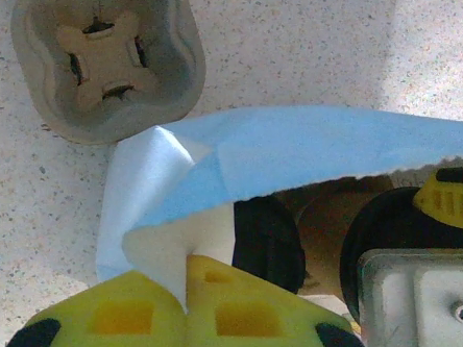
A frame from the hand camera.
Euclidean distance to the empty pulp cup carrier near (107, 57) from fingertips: 20.6 cm
